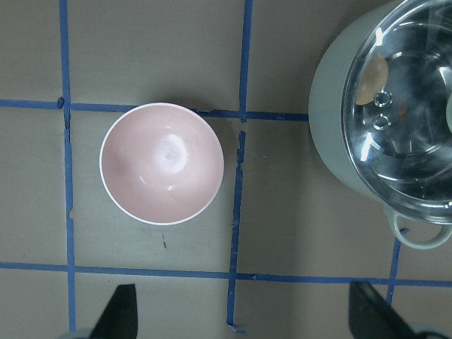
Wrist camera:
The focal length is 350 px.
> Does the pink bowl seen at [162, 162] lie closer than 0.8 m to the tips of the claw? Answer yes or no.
Yes
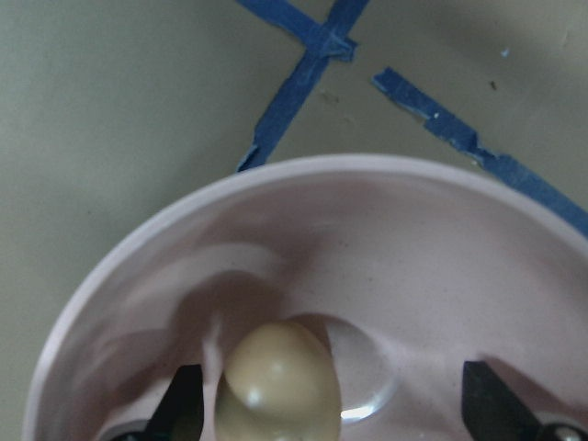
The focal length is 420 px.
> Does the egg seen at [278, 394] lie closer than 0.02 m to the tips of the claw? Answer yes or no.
No
